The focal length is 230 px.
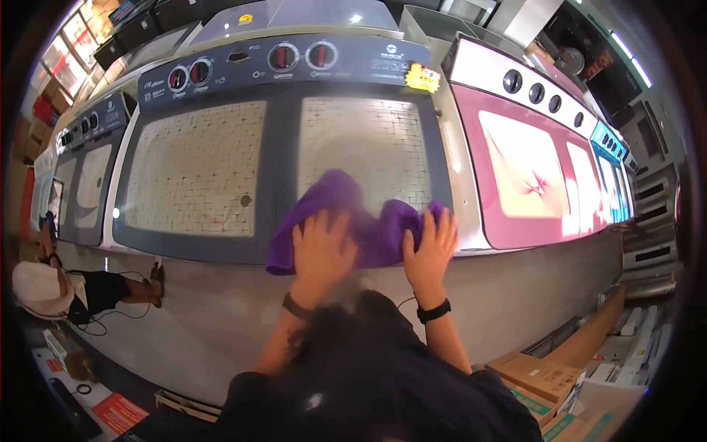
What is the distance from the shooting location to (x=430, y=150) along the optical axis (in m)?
0.479

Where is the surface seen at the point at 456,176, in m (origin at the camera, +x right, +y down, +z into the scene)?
(0.267, -0.098, 0.500)

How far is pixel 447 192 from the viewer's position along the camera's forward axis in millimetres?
463

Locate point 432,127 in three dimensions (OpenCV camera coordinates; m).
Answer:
(0.206, -0.212, 0.484)

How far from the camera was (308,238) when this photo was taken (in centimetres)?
38.7

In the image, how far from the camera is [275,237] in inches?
15.19

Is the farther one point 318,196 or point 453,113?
point 453,113

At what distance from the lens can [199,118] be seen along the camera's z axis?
0.434m

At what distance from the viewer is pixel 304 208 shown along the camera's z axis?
408 millimetres

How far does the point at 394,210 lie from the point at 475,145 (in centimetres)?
26.5

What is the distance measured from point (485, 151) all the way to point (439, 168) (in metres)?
0.132

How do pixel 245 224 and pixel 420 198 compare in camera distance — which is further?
pixel 420 198

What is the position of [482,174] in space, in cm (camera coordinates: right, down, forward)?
(30.6, -9.4, 43.8)

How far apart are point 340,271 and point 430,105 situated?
45.6 cm

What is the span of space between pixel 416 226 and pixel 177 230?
0.495 meters

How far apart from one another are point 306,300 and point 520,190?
54.8 cm

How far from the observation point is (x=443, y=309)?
1.220 ft

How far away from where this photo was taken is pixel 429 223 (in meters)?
0.410

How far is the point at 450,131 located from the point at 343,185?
1.070ft

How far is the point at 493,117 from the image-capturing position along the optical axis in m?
0.471

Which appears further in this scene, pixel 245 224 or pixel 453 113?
pixel 453 113
